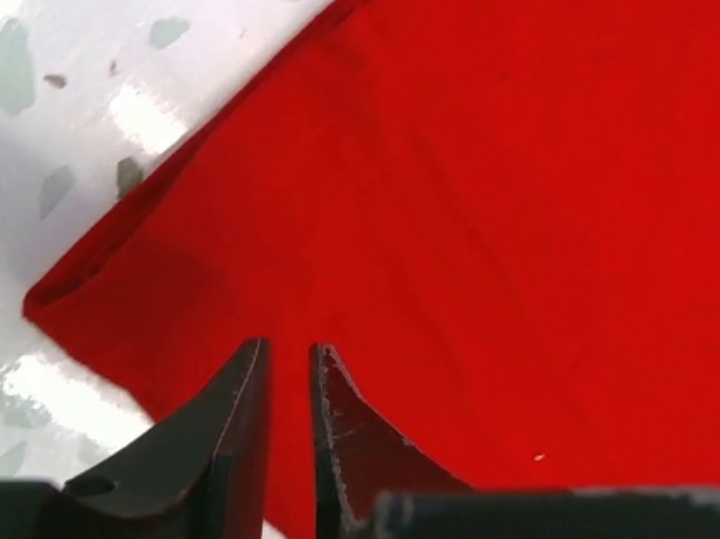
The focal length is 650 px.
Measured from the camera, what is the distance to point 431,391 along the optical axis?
0.24 m

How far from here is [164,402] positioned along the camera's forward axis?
0.20 meters

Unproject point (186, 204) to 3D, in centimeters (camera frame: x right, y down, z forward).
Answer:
(-4.9, -1.9, 18.2)

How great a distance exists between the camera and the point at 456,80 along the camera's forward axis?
0.701 feet

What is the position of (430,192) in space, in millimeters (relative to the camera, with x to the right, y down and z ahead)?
(23, -26, 219)

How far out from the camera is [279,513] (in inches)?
8.82

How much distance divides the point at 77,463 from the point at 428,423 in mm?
122

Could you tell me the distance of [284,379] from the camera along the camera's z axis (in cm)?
21.2

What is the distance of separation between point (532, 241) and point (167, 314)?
0.14 metres

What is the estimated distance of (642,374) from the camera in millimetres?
296

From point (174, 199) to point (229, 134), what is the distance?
0.02m

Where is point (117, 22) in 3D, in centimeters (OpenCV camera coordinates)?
(-6.3, -6.4, 16.3)

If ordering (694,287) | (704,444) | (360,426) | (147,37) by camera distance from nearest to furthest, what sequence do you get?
(360,426) < (147,37) < (694,287) < (704,444)

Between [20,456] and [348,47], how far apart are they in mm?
152

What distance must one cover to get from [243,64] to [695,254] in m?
0.22

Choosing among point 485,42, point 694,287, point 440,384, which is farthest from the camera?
point 694,287

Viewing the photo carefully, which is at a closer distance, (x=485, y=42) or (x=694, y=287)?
(x=485, y=42)

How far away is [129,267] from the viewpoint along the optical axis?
0.18 meters

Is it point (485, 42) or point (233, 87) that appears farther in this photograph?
point (485, 42)

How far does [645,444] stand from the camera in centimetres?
31.0

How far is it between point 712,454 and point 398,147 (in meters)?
0.25

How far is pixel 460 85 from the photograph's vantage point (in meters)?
0.21
